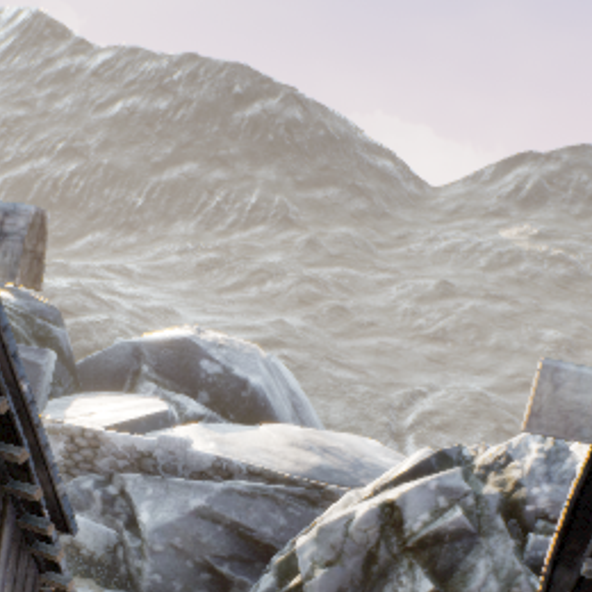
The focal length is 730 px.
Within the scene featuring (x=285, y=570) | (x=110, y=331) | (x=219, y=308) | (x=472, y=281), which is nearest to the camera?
(x=285, y=570)

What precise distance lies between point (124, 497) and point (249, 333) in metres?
37.7

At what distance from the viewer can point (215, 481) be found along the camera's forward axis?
15913 millimetres

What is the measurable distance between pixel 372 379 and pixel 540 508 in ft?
132

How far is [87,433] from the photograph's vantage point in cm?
1650

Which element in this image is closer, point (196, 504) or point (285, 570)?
point (285, 570)

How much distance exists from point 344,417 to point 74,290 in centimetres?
2053

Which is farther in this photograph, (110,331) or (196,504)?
(110,331)

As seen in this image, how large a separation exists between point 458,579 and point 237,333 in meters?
42.6

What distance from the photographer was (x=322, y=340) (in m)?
57.4

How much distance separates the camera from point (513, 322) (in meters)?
68.5

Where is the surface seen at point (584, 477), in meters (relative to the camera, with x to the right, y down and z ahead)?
(1.52, 0.99, 4.01)

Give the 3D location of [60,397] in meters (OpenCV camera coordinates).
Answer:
(-8.32, 3.56, 24.71)

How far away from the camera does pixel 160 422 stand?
822 inches

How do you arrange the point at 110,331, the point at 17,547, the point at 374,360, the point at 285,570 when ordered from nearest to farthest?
the point at 17,547, the point at 285,570, the point at 110,331, the point at 374,360

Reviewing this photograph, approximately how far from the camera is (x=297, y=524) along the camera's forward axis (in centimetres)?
1496

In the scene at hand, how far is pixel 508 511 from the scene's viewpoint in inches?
448

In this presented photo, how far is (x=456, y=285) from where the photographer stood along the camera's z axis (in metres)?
76.0

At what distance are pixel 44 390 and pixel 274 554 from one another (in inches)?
401

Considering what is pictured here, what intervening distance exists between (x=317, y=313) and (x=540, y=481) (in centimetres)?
5222

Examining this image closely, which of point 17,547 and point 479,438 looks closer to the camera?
point 17,547

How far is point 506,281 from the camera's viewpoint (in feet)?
260

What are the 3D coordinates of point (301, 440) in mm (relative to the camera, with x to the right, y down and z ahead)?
(151, 4469, 22046)
